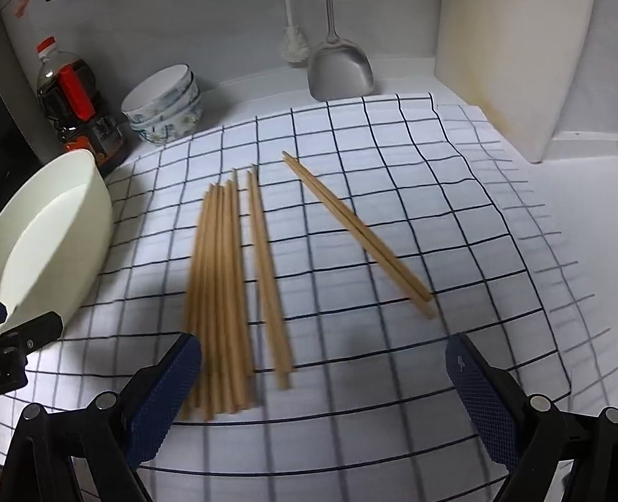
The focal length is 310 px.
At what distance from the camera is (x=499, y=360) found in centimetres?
18.3

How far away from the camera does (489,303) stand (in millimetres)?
210

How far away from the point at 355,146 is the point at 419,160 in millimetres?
77

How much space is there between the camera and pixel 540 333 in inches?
7.33

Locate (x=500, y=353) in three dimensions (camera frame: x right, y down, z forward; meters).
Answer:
(0.142, 0.076, 0.185)

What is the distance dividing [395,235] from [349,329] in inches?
3.79

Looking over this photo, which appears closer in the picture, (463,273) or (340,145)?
(463,273)

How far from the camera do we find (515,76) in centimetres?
26.9

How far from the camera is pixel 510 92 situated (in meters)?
0.290

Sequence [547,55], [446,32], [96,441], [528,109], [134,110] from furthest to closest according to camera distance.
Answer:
[446,32] > [134,110] > [528,109] > [547,55] > [96,441]

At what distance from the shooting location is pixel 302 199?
0.301m

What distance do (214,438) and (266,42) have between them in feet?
1.654

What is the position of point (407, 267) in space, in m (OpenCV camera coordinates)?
(0.082, 0.013, 0.242)

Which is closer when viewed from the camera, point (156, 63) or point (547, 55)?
point (547, 55)

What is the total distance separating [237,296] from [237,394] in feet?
0.266

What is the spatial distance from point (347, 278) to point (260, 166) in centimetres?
17.6

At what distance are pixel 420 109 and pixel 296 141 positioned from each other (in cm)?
17.1

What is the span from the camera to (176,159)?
36.4cm

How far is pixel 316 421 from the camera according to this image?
18.1cm

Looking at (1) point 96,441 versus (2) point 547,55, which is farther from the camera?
(2) point 547,55

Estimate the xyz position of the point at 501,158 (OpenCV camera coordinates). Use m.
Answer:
(0.236, -0.118, 0.310)

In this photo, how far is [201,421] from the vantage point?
0.616 ft

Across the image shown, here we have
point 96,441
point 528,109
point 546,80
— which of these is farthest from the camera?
point 528,109
